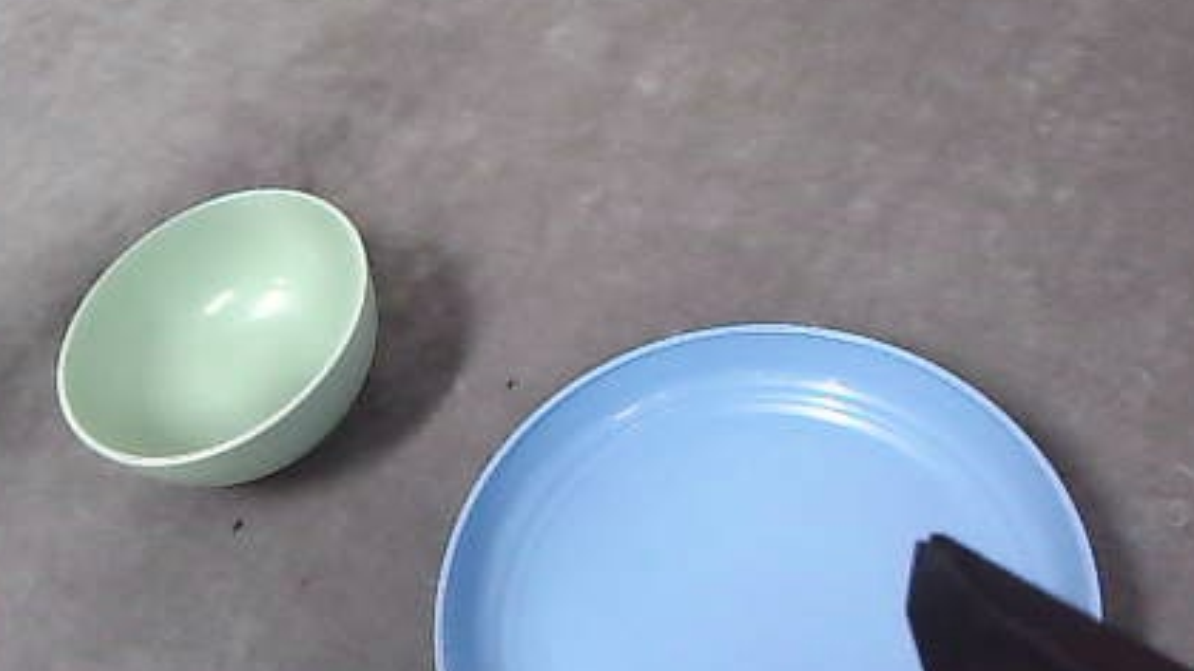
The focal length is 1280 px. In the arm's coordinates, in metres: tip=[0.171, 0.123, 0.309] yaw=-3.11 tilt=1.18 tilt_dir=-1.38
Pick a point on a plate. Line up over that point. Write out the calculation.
Plate: at (768, 629)
Spot straight below the gripper: below the picture
Gap right in the picture ~ 0.002 m
Gap up in the picture ~ 0.140 m
Picture right, in the arm's axes = (cos(yaw), sin(yaw)) = (cos(-3.11), sin(-3.11)) = (-1.000, -0.032)
Picture up, in the arm's axes = (-sin(yaw), cos(yaw)) = (0.032, -1.000)
Move = gap right * picture right + gap up * picture up = 0.002 * (-1.000, -0.032) + 0.140 * (0.032, -1.000) = (0.002, -0.140) m
Target = tip + move = (0.171, 0.123) + (0.002, -0.140) = (0.173, -0.017) m
Length of the move = sqrt(0.002**2 + (-0.140)**2) = 0.140 m
Lined up before moving (within 0.02 m)? 0.140 >= 0.02, so no
